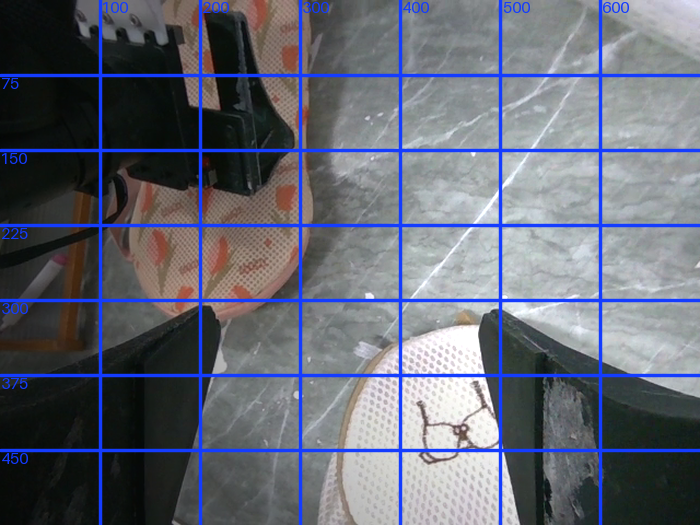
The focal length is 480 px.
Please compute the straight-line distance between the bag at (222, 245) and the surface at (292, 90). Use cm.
13.2 centimeters
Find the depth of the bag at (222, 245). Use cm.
36.1 centimeters
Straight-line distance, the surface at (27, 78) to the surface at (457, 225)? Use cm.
26.0 centimeters
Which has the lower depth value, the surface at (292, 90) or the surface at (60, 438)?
the surface at (60, 438)
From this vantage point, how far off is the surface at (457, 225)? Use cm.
34.1 centimeters
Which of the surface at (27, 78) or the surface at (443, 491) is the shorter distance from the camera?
the surface at (27, 78)
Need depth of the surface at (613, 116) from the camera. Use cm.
31.0 centimeters
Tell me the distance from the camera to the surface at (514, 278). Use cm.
31.9 centimeters
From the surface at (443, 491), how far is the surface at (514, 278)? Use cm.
14.3 centimeters
